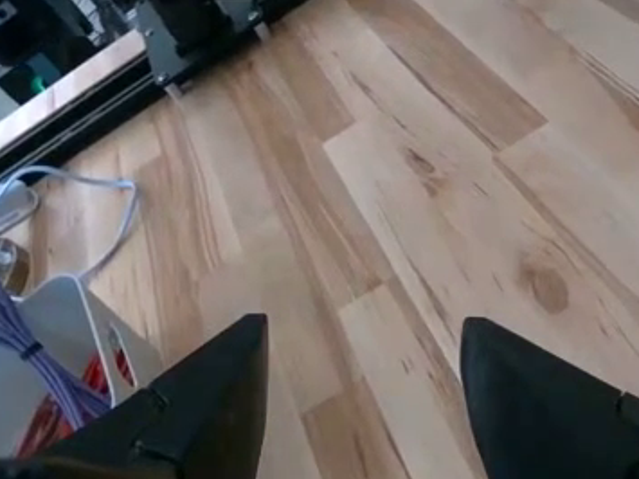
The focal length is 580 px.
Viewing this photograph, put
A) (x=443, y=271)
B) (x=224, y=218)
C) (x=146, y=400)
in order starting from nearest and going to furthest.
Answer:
(x=146, y=400) < (x=443, y=271) < (x=224, y=218)

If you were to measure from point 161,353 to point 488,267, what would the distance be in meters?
0.23

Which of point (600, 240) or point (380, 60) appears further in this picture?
point (380, 60)

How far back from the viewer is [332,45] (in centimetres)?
53.4

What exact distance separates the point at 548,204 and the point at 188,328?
0.25 metres

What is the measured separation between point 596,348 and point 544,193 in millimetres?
102

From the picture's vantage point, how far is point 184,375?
0.08 metres

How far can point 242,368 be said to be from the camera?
8.1cm

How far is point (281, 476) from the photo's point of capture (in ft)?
1.05

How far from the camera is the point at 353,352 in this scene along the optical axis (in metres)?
0.34

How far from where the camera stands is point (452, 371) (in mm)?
310

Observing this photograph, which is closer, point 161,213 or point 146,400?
point 146,400

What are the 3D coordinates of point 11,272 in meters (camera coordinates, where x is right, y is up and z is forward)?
(-0.281, -0.030, 0.529)

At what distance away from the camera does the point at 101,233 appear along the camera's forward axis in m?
0.52

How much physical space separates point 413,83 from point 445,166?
0.314 feet

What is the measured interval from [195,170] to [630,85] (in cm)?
34.4

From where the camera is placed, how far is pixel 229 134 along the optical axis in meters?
0.53

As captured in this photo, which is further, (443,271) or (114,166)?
(114,166)

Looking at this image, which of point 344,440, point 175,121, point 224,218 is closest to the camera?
point 344,440

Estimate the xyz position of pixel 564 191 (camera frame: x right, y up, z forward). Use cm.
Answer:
(14.4, 2.8, 34.2)

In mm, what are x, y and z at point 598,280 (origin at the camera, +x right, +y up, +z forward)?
(146, -21, 304)

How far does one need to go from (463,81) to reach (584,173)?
12.8cm

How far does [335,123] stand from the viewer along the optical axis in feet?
1.54
